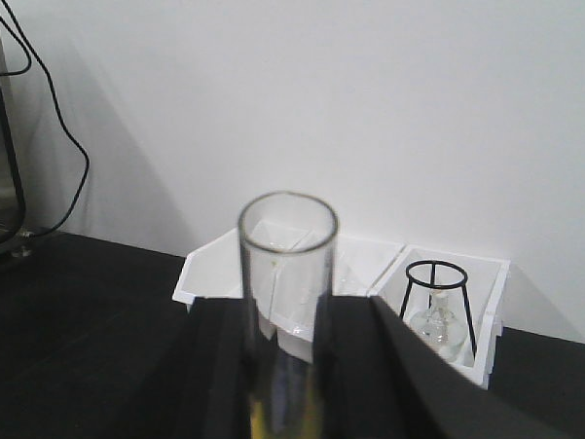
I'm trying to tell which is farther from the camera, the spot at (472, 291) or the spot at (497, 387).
The spot at (472, 291)
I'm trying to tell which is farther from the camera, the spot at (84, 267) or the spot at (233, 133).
The spot at (84, 267)
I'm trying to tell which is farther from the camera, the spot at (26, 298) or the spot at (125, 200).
The spot at (125, 200)
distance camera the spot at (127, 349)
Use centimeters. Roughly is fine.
74 centimetres
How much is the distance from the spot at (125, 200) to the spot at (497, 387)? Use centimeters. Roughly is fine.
85 centimetres
